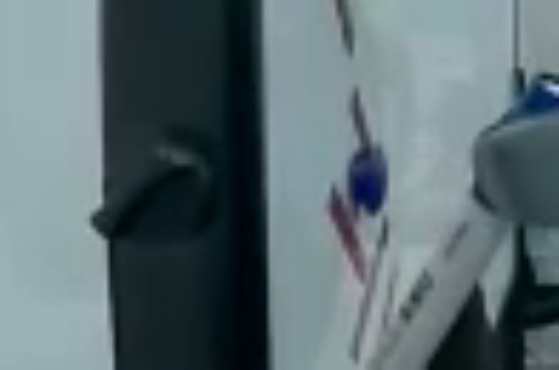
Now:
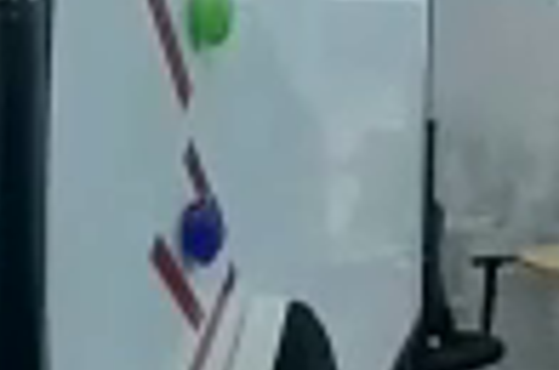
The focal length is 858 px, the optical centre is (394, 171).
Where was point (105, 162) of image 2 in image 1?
[294, 108]
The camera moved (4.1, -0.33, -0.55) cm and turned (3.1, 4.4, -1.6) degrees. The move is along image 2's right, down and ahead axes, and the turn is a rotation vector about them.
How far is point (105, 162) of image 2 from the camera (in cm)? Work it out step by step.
Same point in image 1: (294, 108)
Lens distortion: too large to triangulate
Estimated depth: about 26.3 cm
